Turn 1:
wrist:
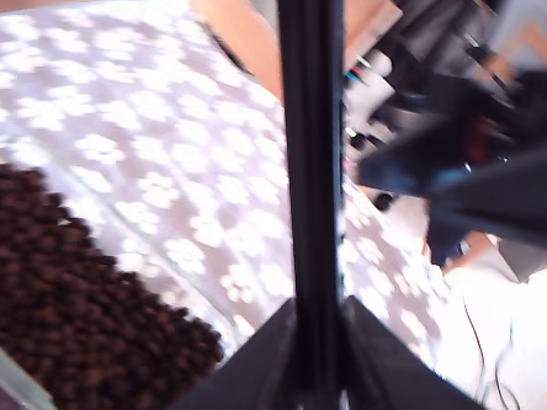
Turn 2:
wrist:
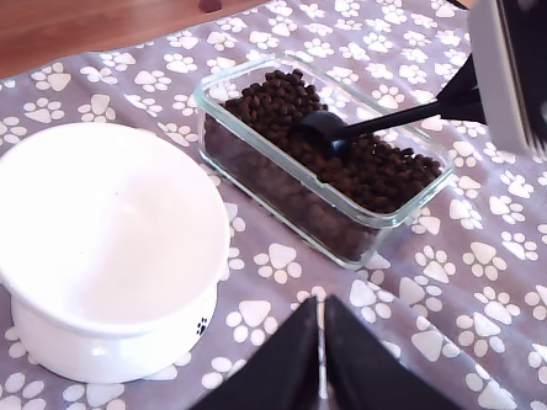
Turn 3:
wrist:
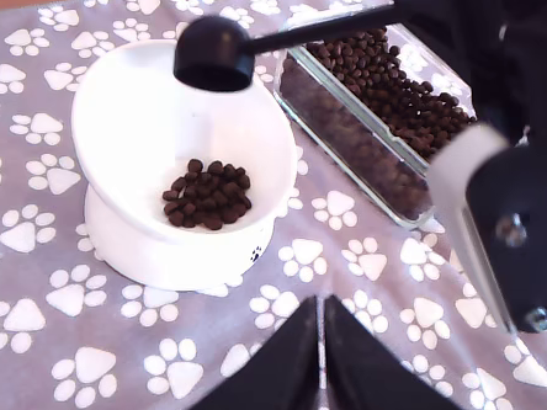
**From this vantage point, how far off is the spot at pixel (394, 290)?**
0.367 metres.

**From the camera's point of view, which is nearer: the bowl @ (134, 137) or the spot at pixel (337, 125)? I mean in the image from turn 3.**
The bowl @ (134, 137).

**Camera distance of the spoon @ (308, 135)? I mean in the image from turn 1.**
0.088 metres.

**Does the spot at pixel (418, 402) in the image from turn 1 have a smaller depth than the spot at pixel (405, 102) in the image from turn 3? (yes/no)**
Yes.

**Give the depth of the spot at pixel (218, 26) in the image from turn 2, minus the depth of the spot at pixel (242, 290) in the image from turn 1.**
0.150 metres.

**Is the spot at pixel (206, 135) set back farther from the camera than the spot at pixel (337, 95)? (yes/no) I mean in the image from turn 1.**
Yes.

